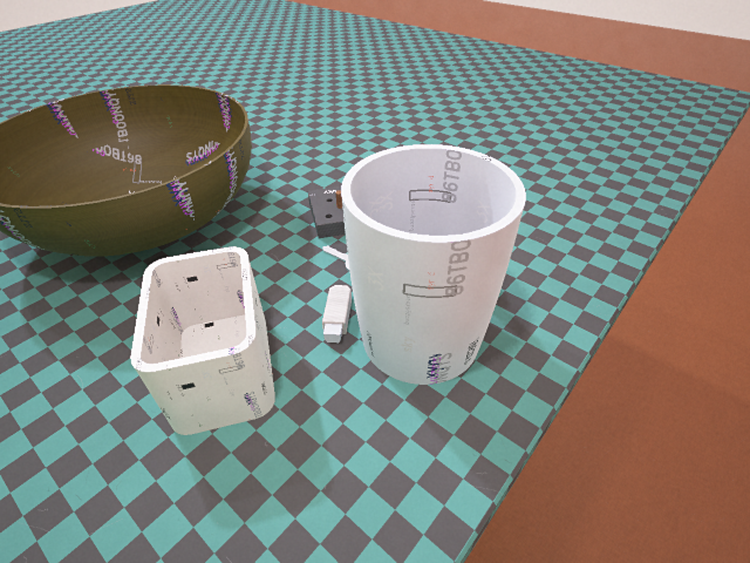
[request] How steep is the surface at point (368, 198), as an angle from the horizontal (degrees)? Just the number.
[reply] 89
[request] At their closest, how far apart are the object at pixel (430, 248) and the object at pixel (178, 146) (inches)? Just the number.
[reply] 5.4
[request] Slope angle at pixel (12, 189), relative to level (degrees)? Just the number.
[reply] 60
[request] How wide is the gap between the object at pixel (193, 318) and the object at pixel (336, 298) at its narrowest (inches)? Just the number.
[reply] 1.6
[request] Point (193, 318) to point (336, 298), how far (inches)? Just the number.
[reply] 4.2
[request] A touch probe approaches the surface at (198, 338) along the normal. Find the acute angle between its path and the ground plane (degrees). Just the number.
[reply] 90
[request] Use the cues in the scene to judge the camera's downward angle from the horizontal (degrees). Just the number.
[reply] 43
